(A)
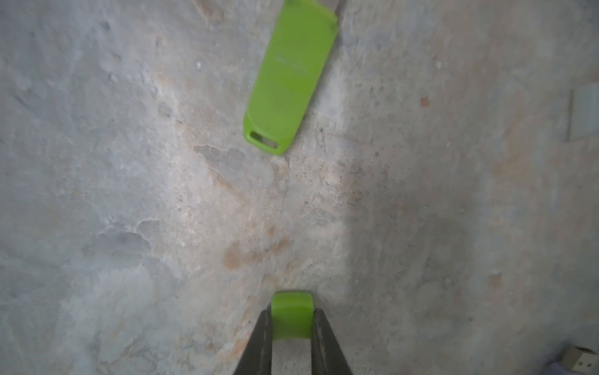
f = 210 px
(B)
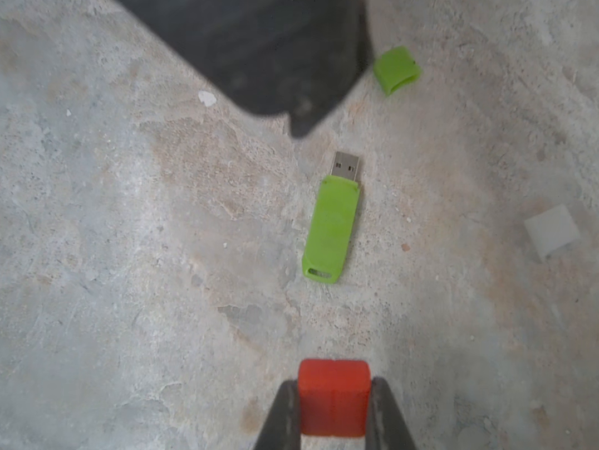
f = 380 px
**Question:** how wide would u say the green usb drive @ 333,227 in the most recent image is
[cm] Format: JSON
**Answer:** {"value_cm": 1.8}

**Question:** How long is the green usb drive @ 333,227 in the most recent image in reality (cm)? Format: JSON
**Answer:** {"value_cm": 5.8}

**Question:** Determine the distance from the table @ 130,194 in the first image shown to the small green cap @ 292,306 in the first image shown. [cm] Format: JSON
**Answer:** {"value_cm": 7.7}

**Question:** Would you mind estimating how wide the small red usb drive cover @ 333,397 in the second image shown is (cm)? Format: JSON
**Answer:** {"value_cm": 1.5}

